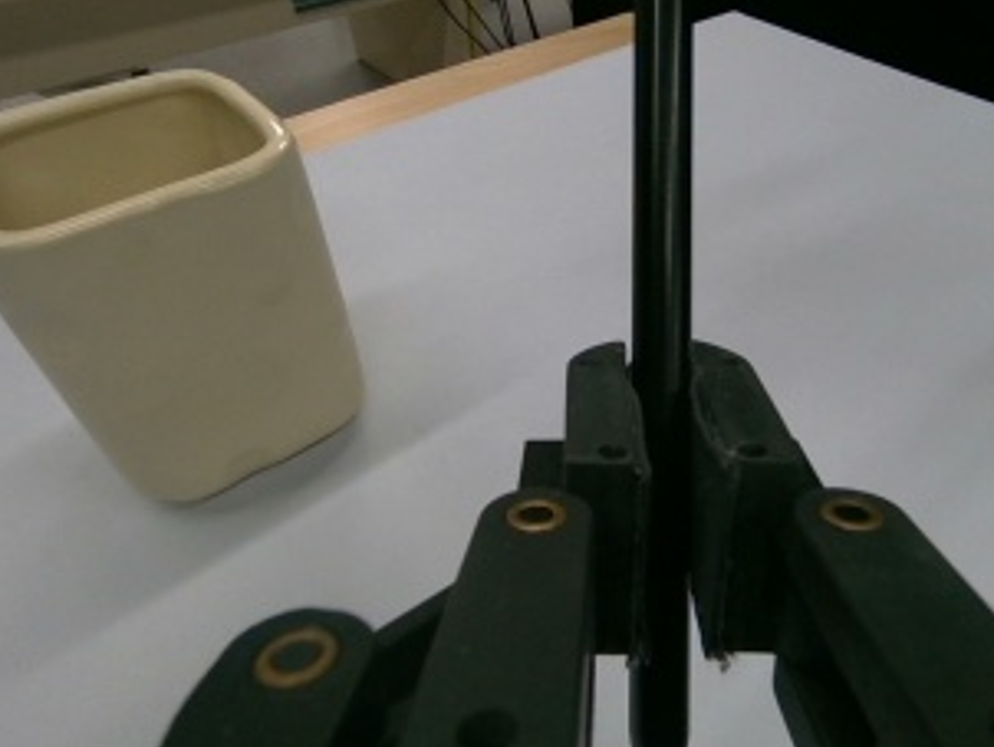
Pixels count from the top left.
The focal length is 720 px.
(1) With only rightward moves allowed in the camera's view, which of the handle or the cup should be moved to close the gap between them?
Solution: the cup
(2) In the camera image, which way should you move to go from the handle toward the cup, left or right?
Solution: left
(3) Of the statements the handle is nearer or the cup is nearer, regarding closeness to the lens, which one is an error?
Solution: the cup is nearer
